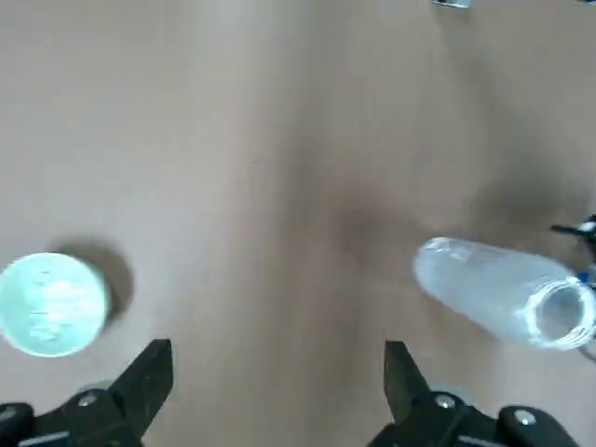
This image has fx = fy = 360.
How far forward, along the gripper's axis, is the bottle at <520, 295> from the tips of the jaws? Approx. 14.5 centimeters
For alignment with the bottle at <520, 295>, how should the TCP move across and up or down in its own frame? 19.0 centimeters right, 2.3 centimeters down
